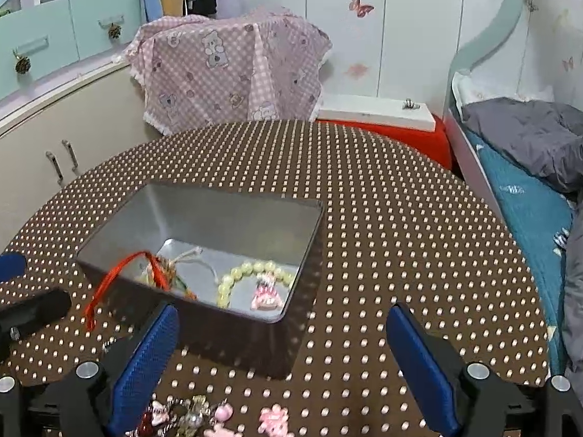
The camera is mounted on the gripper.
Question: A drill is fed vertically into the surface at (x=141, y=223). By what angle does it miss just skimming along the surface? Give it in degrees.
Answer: 0 degrees

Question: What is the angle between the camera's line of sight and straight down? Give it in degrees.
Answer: 51 degrees

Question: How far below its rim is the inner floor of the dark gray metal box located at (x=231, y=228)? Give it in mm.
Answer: 64 mm

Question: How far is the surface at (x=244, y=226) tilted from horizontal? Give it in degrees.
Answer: 89 degrees

